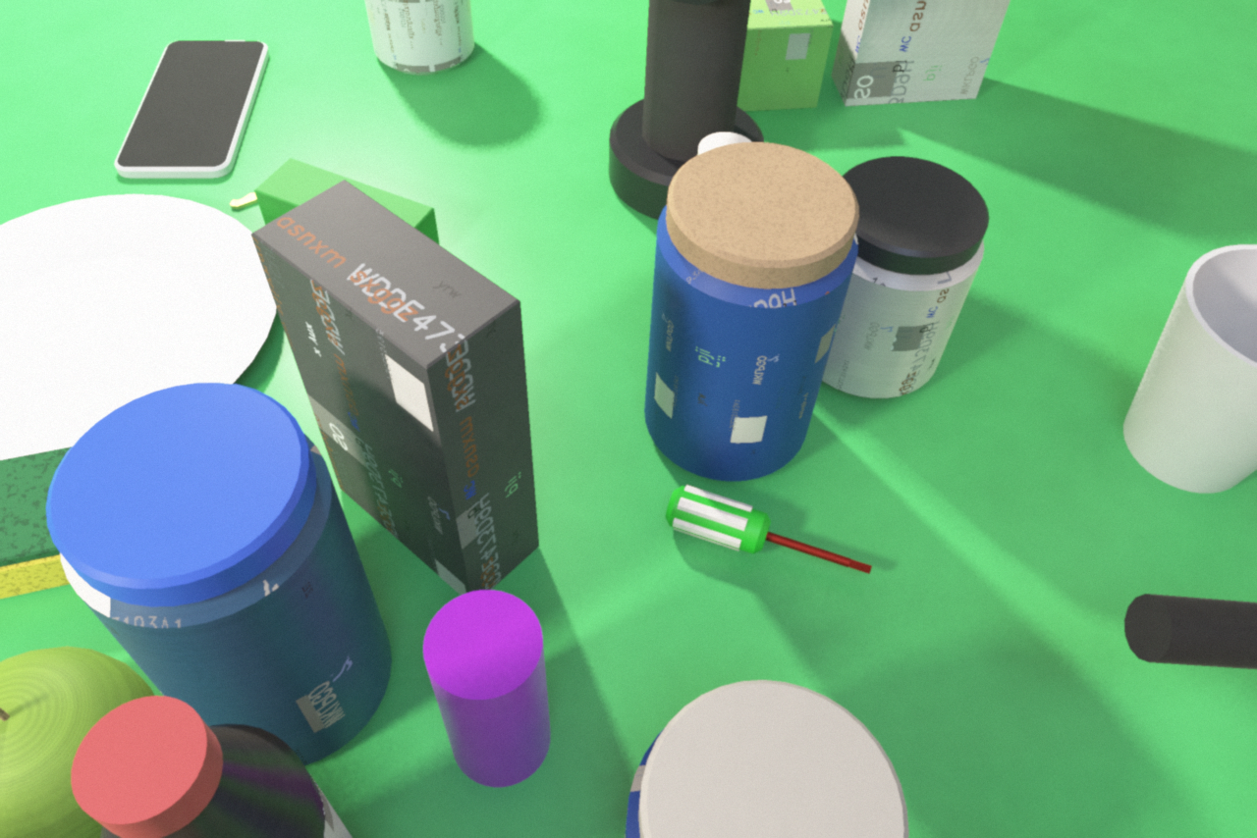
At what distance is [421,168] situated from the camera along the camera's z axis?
2.085ft

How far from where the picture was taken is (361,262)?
346mm

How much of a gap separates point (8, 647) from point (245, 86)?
1.325 ft

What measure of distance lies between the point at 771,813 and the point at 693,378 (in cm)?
19.3

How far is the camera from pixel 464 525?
396mm

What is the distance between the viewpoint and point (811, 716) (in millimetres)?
321

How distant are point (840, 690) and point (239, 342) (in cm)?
34.8

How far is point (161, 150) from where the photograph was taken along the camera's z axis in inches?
24.61

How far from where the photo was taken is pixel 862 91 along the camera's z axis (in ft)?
2.241

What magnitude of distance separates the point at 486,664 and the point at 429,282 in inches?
5.19

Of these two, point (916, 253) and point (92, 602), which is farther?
point (916, 253)

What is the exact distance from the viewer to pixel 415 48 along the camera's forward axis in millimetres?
676

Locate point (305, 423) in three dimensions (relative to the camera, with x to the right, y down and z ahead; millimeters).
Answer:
(-165, 2, 506)

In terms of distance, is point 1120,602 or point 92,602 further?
point 1120,602

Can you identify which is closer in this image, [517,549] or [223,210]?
[517,549]

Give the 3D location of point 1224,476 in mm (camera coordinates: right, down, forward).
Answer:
(289, 28, 481)

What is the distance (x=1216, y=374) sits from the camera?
0.435 meters
